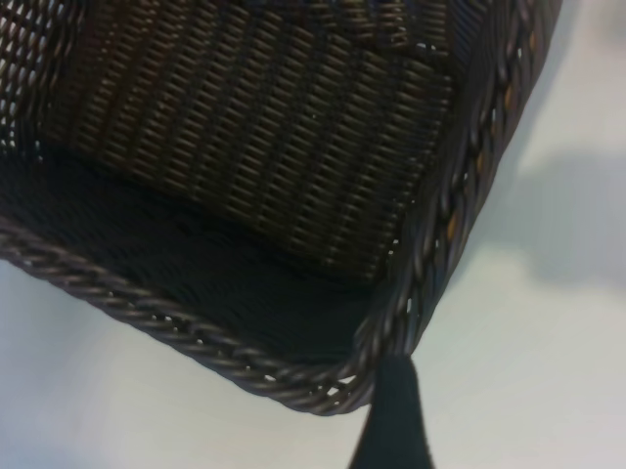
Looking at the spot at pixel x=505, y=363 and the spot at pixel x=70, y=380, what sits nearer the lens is the spot at pixel x=505, y=363.
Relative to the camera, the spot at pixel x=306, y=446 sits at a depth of 28.1 cm.
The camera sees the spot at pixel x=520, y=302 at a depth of 27.6 cm.
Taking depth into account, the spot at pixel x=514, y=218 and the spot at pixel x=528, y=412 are 10.4 cm apart.
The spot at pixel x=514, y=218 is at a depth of 28.8 cm.
